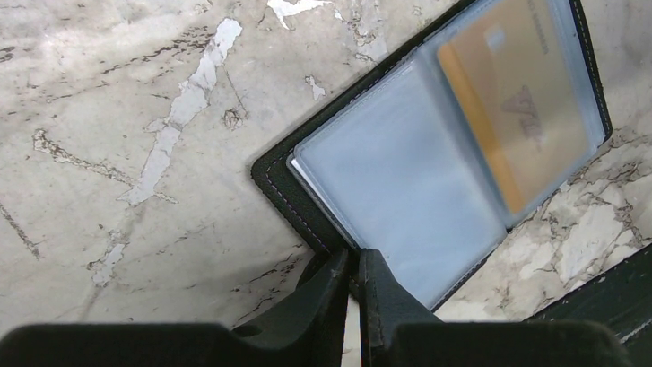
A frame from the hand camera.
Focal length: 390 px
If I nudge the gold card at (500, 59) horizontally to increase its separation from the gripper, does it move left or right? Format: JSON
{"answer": "right"}

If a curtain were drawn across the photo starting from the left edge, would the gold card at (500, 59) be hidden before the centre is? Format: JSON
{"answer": "no"}

